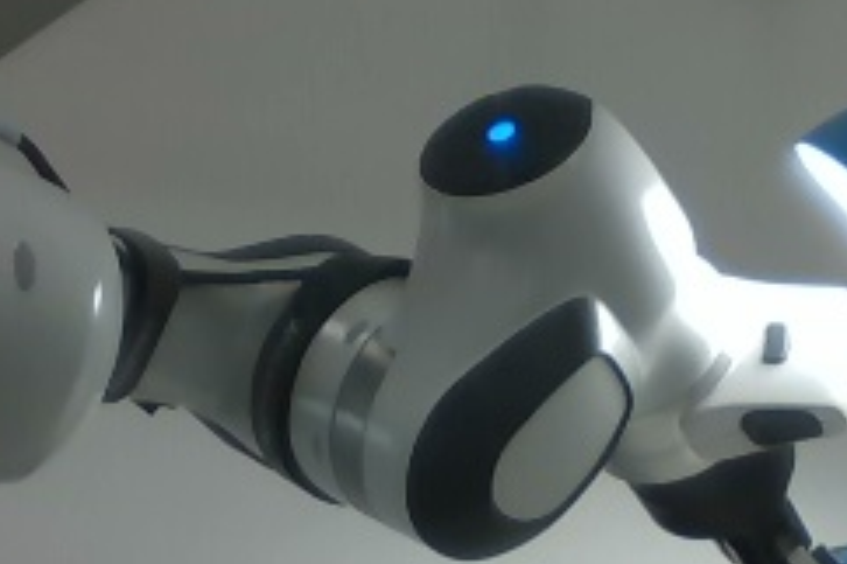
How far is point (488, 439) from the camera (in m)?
0.777
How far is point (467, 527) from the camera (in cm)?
79.4
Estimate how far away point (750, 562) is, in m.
0.970
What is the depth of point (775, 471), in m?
0.923
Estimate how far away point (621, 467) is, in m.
0.896
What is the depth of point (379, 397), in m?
0.792
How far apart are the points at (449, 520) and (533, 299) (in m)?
0.088
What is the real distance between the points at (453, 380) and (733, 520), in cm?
19.9
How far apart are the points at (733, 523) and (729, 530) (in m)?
0.004
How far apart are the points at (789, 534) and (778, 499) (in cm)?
2.3
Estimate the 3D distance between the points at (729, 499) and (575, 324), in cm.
15.8
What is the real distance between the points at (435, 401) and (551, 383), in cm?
4.3
